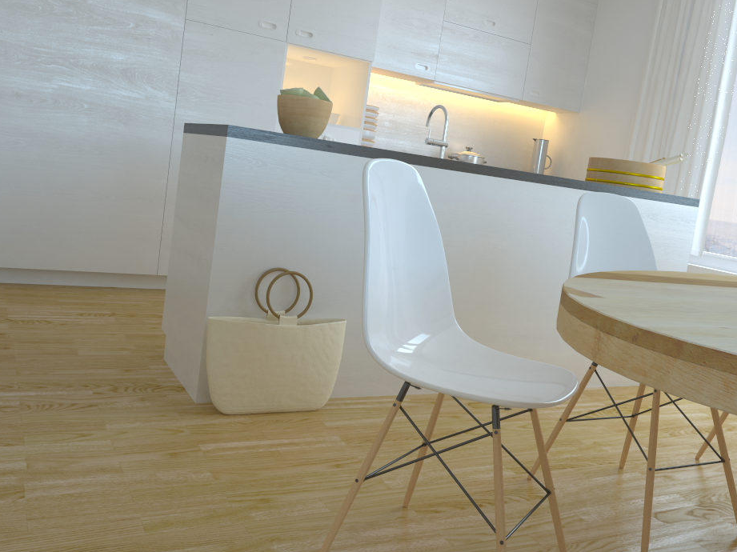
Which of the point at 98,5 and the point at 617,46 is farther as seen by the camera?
the point at 617,46

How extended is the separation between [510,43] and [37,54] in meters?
3.22

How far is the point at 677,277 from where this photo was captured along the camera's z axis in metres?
1.59

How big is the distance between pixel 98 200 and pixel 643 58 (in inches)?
152

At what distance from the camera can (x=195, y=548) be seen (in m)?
1.59

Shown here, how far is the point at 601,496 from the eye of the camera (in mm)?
2149

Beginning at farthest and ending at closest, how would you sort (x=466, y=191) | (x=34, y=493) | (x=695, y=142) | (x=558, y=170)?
1. (x=558, y=170)
2. (x=695, y=142)
3. (x=466, y=191)
4. (x=34, y=493)

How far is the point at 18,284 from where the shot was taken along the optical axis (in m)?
3.83

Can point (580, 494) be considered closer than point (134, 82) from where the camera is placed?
Yes

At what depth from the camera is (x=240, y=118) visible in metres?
4.14

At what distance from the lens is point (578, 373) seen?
10.8 feet

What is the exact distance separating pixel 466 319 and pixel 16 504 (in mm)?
1784

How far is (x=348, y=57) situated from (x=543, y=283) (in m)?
2.12

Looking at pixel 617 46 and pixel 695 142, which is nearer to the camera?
pixel 695 142

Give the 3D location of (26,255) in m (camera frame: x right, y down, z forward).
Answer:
(-1.80, -0.11, 3.76)

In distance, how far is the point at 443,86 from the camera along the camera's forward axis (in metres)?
5.08

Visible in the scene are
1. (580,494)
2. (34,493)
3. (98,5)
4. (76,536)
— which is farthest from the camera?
(98,5)

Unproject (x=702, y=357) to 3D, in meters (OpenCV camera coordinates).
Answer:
(0.38, 0.09, 0.80)

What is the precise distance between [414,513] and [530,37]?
4.28 m

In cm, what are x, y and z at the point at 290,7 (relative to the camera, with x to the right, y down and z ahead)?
(-47, -159, 414)

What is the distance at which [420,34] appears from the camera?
480 centimetres

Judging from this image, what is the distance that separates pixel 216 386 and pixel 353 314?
59 cm

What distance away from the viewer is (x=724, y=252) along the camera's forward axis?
455 cm
